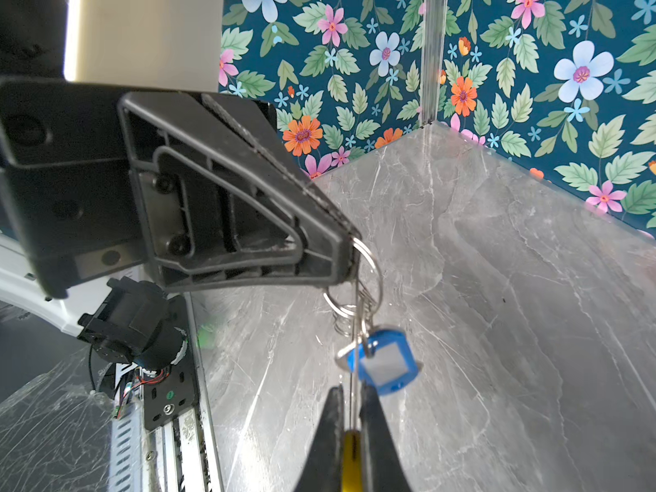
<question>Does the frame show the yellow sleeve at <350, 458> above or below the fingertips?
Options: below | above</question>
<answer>below</answer>
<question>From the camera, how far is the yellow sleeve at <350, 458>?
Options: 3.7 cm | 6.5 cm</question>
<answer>6.5 cm</answer>
